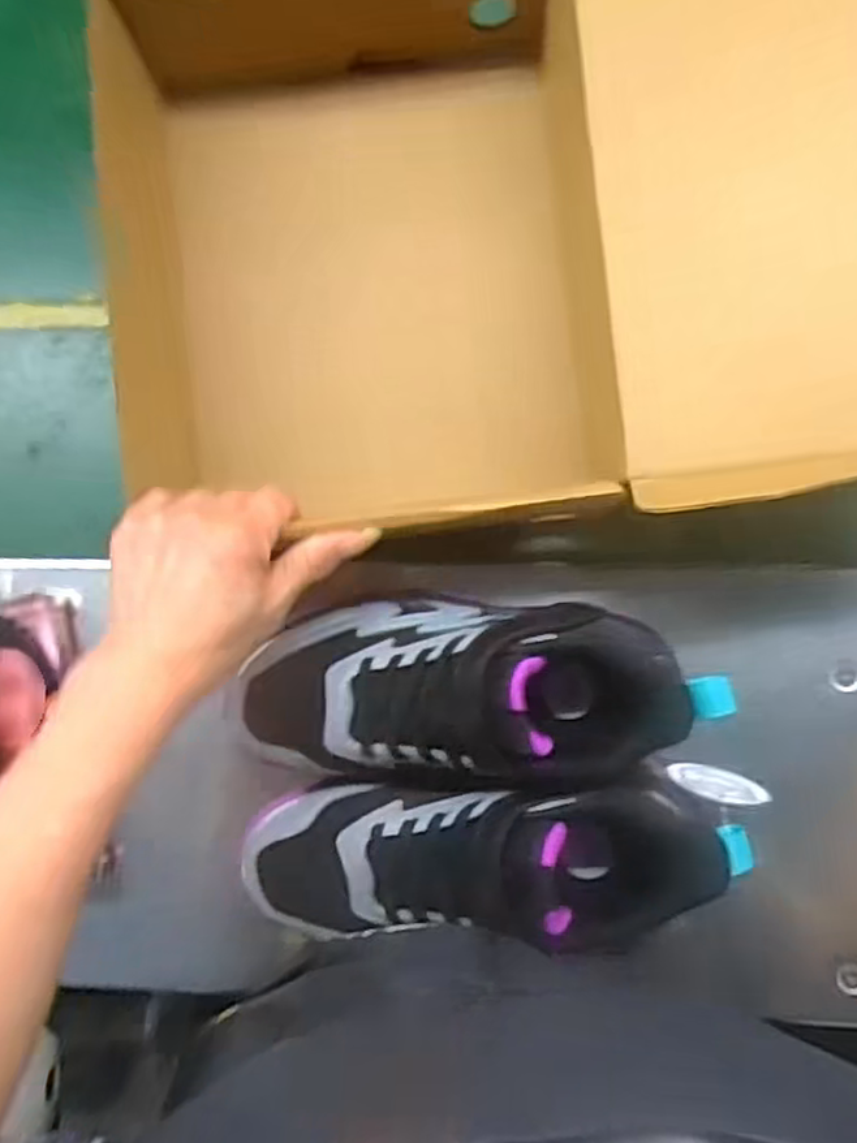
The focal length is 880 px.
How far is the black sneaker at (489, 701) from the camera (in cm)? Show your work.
Opposite edges: (242, 682), (736, 701)
Physical size parallel to the image plane ~ 22.5 cm
Size in pixels = sqrt((736 - 242)**2 + (701 - 682)**2) = 494 px
Distance from the camera = focal length * physical size / size in pixels = 880 * 22.5 / 494 = 40.1 cm
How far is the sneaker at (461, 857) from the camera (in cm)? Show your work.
Opposite edges: (242, 873), (731, 863)
Physical size parallel to the image plane ~ 22.1 cm
Size in pixels = sqrt((731 - 242)**2 + (873 - 863)**2) = 489 px
Distance from the camera = focal length * physical size / size in pixels = 880 * 22.1 / 489 = 39.8 cm
